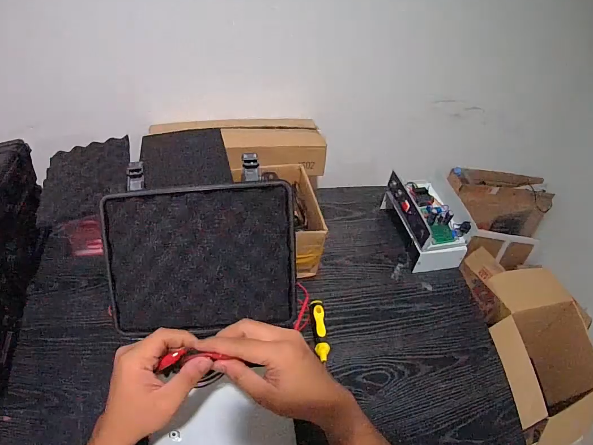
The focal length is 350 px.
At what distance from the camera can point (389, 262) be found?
772 mm

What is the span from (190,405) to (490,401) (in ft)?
1.89

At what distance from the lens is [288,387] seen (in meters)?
0.30

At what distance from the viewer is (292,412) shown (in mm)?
304

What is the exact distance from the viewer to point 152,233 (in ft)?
1.50

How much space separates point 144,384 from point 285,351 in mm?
137

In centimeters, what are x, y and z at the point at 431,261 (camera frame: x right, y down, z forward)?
(30.9, 7.9, 73.8)

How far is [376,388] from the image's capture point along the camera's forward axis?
0.55m

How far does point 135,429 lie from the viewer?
0.868 ft

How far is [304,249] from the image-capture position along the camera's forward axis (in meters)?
0.64

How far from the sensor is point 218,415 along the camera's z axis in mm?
406

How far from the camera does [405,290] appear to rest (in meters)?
0.71

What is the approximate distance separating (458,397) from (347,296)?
311 mm

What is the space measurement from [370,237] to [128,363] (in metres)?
0.65

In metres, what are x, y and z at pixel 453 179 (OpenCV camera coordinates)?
(0.745, -0.207, 1.503)

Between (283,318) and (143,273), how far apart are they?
218 mm

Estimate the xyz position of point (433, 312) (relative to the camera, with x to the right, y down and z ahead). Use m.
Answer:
(0.296, 0.178, 0.676)
